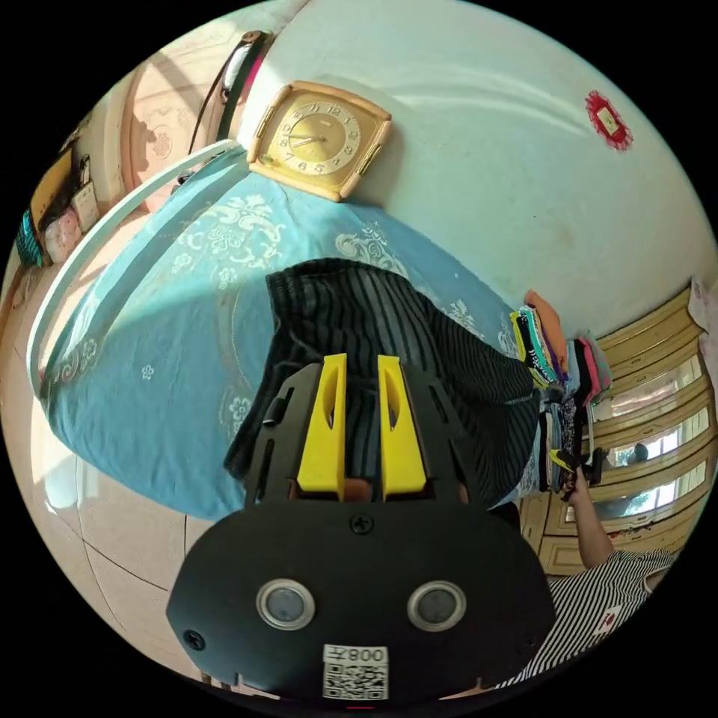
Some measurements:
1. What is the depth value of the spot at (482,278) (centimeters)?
about 100.6 cm
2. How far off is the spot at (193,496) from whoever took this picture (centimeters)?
about 22.7 cm
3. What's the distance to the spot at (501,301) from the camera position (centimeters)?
about 107.9 cm
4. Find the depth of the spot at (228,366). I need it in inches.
about 12.9 in
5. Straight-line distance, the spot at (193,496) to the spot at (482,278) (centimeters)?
about 139.2 cm
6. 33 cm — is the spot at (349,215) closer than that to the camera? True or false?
false
